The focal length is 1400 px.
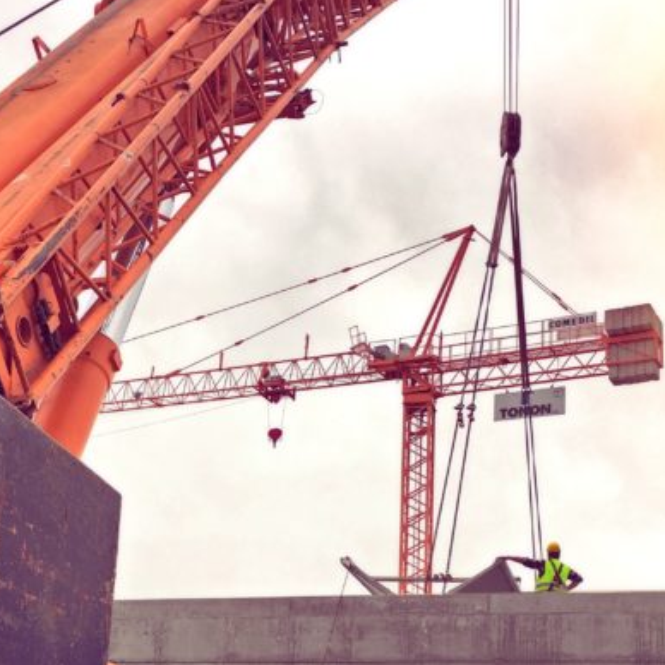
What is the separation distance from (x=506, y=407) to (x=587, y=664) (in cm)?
3426

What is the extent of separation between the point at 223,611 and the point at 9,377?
49.7 feet

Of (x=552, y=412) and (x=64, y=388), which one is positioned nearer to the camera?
(x=64, y=388)

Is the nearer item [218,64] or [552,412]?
[218,64]

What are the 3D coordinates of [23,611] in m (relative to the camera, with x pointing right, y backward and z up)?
(-0.82, -3.66, -0.74)

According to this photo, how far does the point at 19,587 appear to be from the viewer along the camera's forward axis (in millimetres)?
3649

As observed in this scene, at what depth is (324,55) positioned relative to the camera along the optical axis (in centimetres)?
1048

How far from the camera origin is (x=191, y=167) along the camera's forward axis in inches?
344

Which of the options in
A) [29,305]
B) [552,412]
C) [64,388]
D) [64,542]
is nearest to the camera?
[64,542]

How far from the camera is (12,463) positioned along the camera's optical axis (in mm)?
3679

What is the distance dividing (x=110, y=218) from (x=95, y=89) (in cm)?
86

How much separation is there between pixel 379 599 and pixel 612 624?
10.6 feet

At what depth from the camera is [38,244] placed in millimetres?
6347

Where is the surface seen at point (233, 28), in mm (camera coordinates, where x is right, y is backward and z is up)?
(-622, -8783, 1916)

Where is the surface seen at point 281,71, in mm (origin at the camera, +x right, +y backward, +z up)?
(-365, -10030, 1876)

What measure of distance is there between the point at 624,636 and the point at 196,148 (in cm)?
1247

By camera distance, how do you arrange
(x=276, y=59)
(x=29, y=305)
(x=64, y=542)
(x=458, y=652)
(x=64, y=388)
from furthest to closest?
1. (x=458, y=652)
2. (x=276, y=59)
3. (x=64, y=388)
4. (x=29, y=305)
5. (x=64, y=542)

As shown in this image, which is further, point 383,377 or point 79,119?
point 383,377

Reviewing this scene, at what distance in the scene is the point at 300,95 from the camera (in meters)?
10.4

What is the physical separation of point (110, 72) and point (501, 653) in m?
13.3

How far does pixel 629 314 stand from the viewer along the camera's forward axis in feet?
172

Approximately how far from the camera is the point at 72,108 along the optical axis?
7.48 meters

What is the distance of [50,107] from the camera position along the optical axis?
7.36 meters
